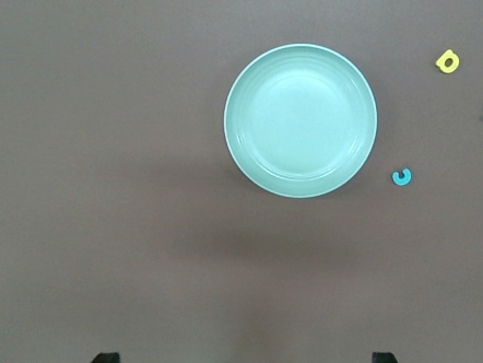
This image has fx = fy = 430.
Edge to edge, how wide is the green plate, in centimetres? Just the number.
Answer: 19.5
